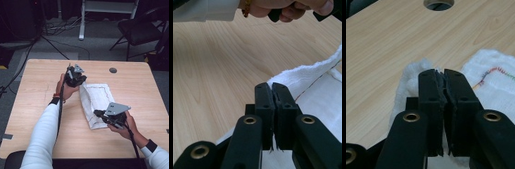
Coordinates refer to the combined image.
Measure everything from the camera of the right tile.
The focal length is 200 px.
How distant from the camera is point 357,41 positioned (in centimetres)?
27.9

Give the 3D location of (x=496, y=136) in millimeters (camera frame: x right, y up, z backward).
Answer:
(21, -17, -64)

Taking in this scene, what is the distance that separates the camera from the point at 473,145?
82 millimetres

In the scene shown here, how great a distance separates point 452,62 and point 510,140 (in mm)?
192

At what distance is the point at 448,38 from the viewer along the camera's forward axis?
0.905 ft

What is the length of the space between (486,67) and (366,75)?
5.69 inches

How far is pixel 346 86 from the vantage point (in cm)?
23.2

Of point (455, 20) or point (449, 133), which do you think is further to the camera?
point (455, 20)

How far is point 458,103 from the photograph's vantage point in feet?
0.266

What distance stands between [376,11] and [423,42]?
4.25 inches

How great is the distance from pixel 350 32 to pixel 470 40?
17.3 centimetres

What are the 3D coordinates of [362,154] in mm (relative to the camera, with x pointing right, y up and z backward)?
(-21, -21, -60)

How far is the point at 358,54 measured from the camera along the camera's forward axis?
26.3 centimetres

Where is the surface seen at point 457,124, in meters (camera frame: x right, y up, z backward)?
(0.011, -0.017, -0.082)

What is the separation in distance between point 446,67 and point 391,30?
105 millimetres

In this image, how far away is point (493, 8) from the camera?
0.312m

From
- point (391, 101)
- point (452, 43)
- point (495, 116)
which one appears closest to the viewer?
point (495, 116)

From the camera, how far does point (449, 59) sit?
252 mm

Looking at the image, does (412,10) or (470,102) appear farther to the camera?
(412,10)

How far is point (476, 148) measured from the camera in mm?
79

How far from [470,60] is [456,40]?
39 mm

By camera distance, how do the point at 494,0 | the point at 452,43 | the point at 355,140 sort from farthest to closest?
the point at 494,0, the point at 452,43, the point at 355,140
